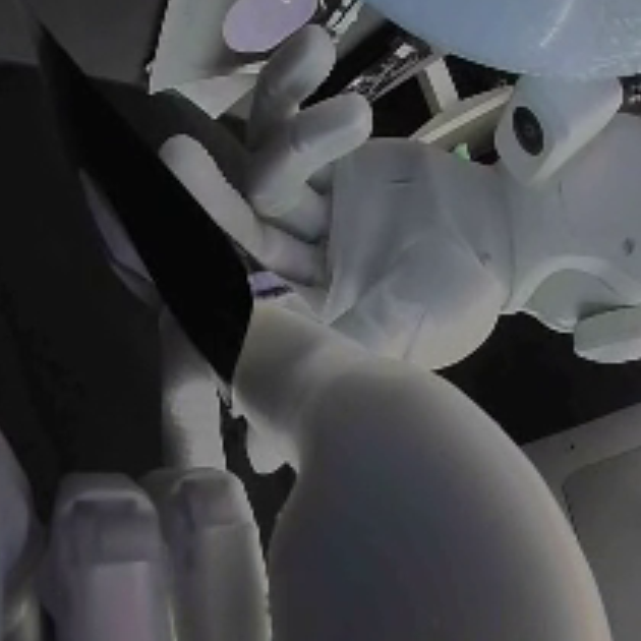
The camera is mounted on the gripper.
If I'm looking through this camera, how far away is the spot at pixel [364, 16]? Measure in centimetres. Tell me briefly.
From the lens, the spot at pixel [364, 16] is about 42.3cm away.

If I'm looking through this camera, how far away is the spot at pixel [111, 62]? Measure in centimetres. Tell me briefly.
From the lens, the spot at pixel [111, 62] is about 28.0cm away.

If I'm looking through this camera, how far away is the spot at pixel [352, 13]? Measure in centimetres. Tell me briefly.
From the lens, the spot at pixel [352, 13] is about 39.2cm away.

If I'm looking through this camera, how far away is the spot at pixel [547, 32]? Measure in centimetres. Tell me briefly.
From the lens, the spot at pixel [547, 32] is about 9.4cm away.

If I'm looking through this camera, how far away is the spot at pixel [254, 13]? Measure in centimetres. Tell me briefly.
From the lens, the spot at pixel [254, 13] is about 32.8cm away.

